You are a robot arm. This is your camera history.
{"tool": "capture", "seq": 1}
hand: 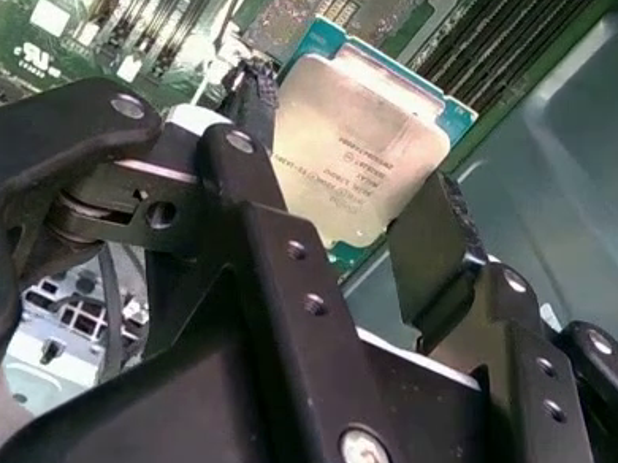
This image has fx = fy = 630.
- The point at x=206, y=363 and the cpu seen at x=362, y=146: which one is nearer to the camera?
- The point at x=206, y=363 is nearer.
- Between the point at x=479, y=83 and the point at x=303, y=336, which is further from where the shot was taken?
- The point at x=479, y=83 is the farther one.
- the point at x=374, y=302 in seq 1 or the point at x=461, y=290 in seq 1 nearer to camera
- Going with the point at x=461, y=290 in seq 1.
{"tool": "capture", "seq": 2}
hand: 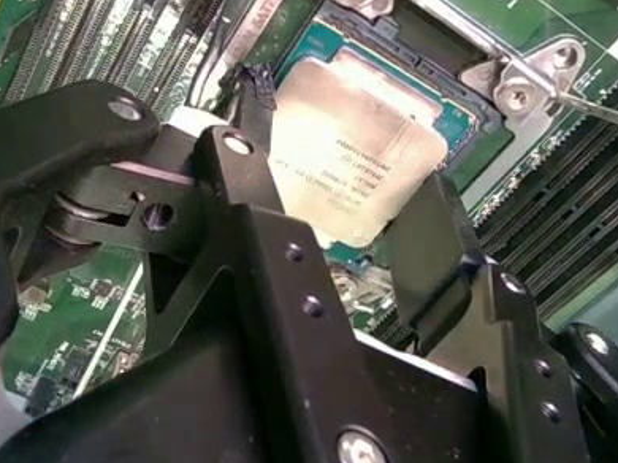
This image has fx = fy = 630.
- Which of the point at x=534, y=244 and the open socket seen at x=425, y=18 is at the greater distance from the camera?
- My answer is the point at x=534, y=244.
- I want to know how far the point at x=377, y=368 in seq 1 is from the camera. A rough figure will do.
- It's roughly 3 in from the lens.
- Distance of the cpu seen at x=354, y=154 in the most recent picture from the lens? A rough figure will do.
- That's 6 in.
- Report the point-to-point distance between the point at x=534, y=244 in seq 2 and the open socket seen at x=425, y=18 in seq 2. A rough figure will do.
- They're about 3 in apart.
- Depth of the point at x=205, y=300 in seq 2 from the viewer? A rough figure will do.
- 4 in.
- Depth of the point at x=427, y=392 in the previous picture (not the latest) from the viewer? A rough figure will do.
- The depth is 4 in.
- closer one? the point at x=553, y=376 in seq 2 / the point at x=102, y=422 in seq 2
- The point at x=102, y=422 in seq 2 is the nearer one.
